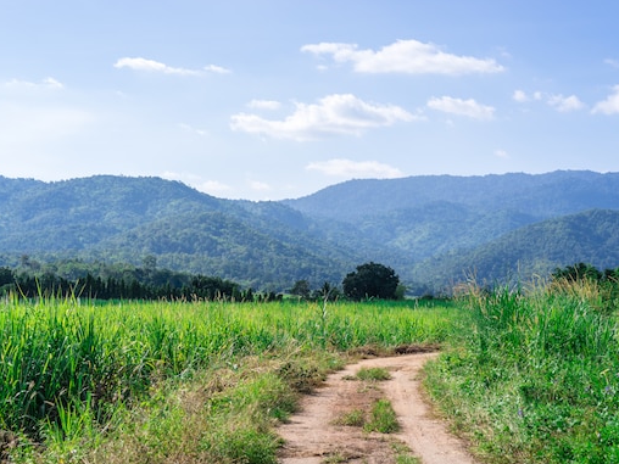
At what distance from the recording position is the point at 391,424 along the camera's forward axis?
9687mm

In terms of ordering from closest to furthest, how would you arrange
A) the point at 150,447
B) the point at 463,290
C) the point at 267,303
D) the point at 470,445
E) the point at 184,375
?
the point at 150,447
the point at 470,445
the point at 184,375
the point at 463,290
the point at 267,303

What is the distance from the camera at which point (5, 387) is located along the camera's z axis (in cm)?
806

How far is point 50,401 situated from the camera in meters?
8.76

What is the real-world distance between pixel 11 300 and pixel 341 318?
12487 millimetres

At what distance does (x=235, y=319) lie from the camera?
53.8ft

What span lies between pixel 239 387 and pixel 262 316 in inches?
330

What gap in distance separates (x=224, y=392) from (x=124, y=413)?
2.13m

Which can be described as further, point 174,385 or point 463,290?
point 463,290

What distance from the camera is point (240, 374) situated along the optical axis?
1158cm

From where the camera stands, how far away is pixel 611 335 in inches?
449

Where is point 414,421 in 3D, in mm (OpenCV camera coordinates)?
(1487, 2685, 10205)

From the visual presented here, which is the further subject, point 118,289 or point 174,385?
point 118,289

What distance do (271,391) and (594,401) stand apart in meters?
4.48

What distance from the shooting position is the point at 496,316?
45.4 ft

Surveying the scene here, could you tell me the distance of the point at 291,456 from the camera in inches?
316

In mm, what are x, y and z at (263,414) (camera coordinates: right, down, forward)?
(-611, 2443, 9603)

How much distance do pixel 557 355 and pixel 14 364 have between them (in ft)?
24.9

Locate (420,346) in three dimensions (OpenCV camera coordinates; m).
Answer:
(3.26, 3.36, 21.19)

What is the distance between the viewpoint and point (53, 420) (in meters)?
8.53

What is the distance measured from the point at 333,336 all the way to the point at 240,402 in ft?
35.0

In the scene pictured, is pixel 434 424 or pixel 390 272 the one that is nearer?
pixel 434 424

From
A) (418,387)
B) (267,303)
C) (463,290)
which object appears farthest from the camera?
(267,303)
